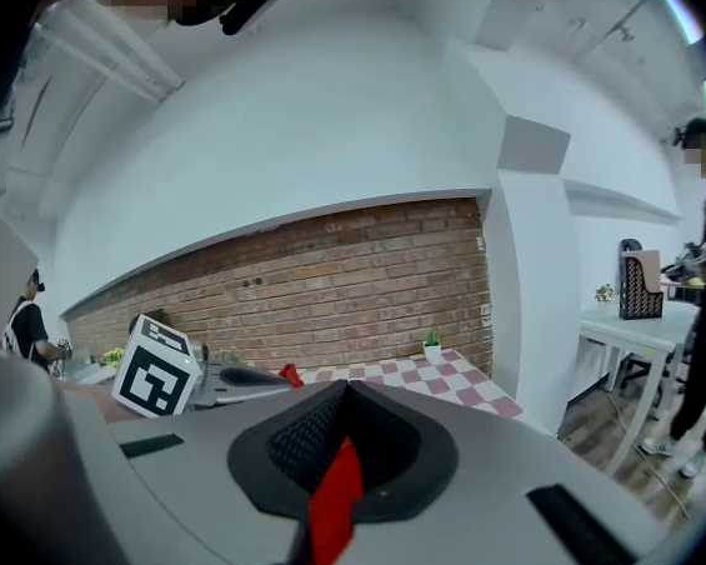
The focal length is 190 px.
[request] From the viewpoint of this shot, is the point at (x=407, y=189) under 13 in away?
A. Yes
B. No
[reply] B
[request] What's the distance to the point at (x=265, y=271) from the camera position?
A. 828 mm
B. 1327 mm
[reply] A
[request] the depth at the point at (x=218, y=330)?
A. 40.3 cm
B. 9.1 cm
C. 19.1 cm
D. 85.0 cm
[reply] D
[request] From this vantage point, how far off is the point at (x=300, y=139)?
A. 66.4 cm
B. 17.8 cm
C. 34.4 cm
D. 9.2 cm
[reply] A
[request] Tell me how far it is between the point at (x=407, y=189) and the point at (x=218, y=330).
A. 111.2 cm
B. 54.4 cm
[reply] A
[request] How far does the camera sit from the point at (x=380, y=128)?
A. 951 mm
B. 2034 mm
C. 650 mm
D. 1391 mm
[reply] C
